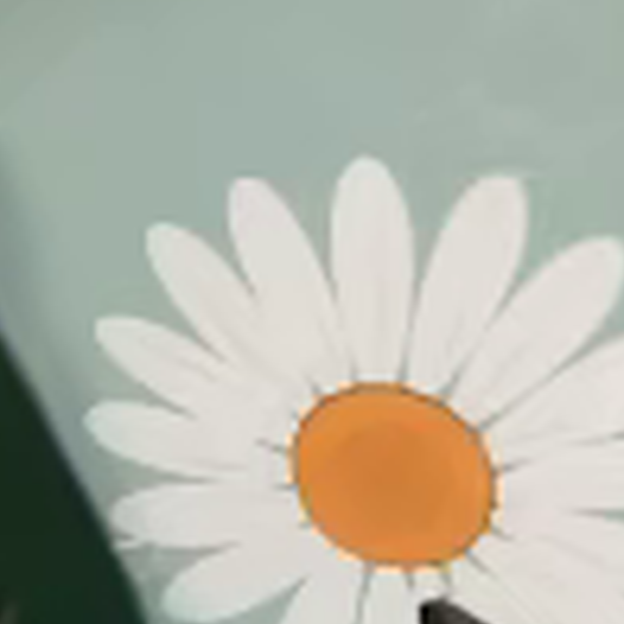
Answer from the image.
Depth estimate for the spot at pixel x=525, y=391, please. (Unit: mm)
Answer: 254 mm
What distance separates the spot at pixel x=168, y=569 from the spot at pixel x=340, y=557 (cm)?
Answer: 3.7 cm
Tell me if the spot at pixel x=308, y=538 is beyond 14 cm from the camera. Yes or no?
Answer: Yes
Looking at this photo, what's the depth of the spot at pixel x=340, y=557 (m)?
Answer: 0.278 m
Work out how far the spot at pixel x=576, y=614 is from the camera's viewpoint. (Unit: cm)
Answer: 26.8 cm
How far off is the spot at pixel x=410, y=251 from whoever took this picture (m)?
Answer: 0.250 m
